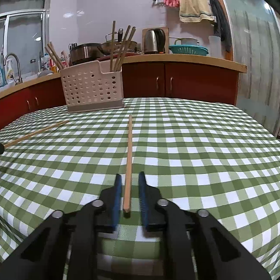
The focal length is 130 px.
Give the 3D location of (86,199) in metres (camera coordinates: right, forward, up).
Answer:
(-0.052, 0.112, -0.058)

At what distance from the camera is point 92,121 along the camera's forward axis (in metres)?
0.288

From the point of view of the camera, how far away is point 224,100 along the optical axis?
523 millimetres

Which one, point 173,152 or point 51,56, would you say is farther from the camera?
point 51,56

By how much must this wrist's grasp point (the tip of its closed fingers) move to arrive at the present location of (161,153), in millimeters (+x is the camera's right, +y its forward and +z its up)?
(38, 45, 24)

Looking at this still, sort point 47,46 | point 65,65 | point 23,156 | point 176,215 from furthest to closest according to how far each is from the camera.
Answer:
point 65,65 > point 47,46 > point 23,156 > point 176,215

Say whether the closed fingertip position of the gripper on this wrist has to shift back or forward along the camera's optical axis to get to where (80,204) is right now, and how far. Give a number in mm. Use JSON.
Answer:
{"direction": "back", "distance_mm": 22}

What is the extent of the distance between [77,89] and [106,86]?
9.2cm

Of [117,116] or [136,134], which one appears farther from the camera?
[117,116]

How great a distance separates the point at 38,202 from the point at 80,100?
31.8cm

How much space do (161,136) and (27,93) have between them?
86.3cm

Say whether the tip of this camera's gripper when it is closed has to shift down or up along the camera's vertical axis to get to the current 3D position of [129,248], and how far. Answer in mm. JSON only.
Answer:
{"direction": "down", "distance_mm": 36}

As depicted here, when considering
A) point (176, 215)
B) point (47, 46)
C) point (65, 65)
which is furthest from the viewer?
point (65, 65)

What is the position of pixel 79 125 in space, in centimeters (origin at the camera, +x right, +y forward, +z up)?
(-13.7, 27.6, 3.3)

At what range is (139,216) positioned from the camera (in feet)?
0.320

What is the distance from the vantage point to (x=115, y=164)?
155mm

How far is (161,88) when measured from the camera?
25.53 inches

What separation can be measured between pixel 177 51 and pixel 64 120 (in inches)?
33.85

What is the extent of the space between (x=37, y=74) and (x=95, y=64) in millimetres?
1262

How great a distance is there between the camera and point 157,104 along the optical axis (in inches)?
15.27

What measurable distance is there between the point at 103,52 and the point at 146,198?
1.132 m

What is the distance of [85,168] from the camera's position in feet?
0.495

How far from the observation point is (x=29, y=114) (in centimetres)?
48.7

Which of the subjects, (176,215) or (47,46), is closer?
(176,215)

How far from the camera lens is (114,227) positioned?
62 millimetres

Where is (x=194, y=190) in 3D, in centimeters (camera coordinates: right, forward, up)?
(5.5, 11.7, -4.9)

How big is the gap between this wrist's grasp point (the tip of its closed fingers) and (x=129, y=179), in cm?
0.6
